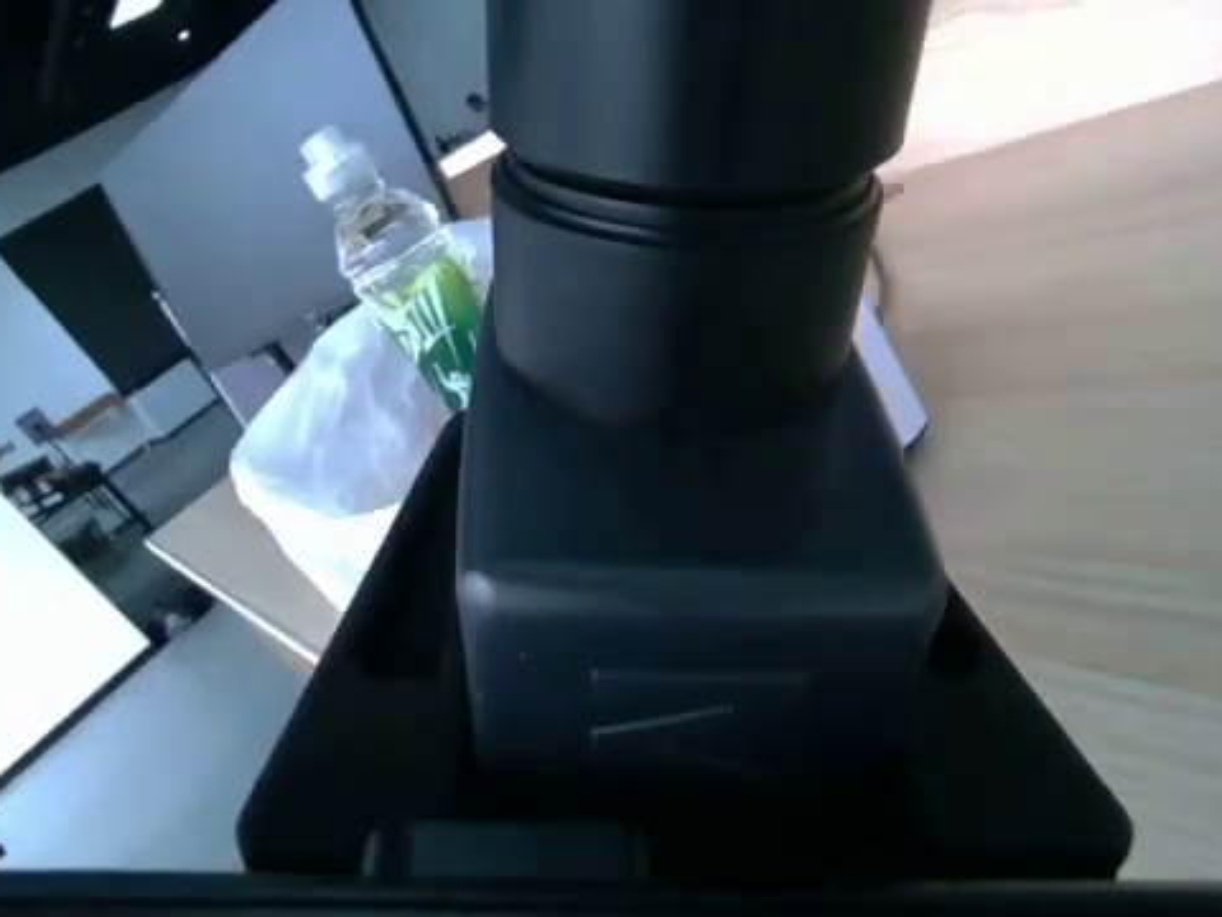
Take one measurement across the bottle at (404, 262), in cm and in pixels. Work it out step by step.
Actual size ≈ 6.4 cm
Edge pixels: (355, 287), (448, 241)
Size in pixels = √((448 - 355)² + (287 - 241)²) = 104 px
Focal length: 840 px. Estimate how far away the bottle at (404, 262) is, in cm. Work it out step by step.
Depth = focal length × actual size / size in pixels = 840 × 6.4 / 104 = 51.7 cm
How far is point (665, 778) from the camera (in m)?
0.073
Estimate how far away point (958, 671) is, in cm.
8.3
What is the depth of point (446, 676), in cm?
7.9
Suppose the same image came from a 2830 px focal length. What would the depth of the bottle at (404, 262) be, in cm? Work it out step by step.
Depth = focal length × actual size / size in pixels = 2830 × 6.4 / 104 = 174.2 cm
